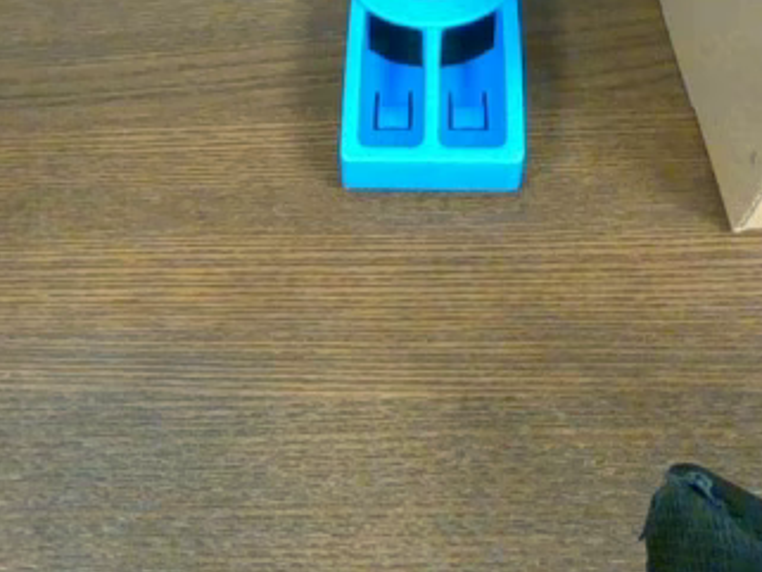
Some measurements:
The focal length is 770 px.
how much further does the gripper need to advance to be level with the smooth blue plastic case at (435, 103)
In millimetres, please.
148 millimetres
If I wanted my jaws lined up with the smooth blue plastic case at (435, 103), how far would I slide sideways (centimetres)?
Right by 4.7 centimetres
